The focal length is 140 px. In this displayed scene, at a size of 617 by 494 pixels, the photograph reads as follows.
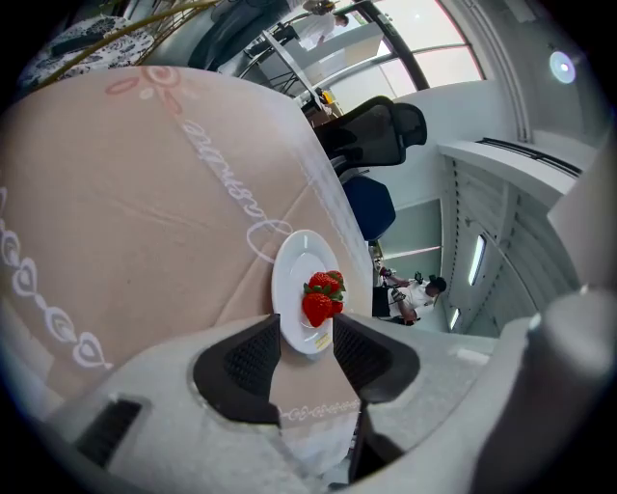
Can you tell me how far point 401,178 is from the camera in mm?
2896

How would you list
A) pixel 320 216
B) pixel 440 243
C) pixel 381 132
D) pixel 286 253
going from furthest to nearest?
pixel 440 243 → pixel 381 132 → pixel 320 216 → pixel 286 253

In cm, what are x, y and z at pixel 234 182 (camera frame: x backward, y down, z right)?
(-12.1, -5.8, -6.9)

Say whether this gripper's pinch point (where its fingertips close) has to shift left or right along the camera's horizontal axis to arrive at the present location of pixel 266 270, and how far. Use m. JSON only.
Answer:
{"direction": "left", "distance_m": 0.048}

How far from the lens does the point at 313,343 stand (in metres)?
0.160

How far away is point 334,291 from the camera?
16.8cm

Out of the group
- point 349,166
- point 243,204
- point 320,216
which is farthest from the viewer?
point 349,166

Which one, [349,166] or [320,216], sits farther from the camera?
[349,166]

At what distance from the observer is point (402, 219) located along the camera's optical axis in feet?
11.624

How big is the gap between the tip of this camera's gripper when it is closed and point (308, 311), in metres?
0.050

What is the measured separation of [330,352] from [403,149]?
106.1 centimetres

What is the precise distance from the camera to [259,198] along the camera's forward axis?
0.144 metres

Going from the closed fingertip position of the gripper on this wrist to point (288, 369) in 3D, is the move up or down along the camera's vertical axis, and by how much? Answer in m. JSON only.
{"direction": "down", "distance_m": 0.073}

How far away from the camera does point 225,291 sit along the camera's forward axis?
0.312 ft

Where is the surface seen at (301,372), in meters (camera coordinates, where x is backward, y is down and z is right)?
(-0.131, 0.143, -0.009)

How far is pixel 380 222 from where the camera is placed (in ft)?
2.999

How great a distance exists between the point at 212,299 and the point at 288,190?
0.523 feet

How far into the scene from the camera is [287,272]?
0.154m

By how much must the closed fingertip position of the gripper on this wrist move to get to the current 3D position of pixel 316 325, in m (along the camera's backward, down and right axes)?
(-0.045, 0.040, 0.001)

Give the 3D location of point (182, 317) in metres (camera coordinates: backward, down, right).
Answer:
(-0.066, 0.045, -0.077)

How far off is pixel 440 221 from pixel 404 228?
1.051 meters

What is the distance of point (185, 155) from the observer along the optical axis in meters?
0.082

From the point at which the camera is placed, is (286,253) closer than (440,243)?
Yes

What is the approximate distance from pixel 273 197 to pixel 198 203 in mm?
87

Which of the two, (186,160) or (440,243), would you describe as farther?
(440,243)

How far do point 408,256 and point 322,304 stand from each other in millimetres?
5172

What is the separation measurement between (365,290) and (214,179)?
0.445 m
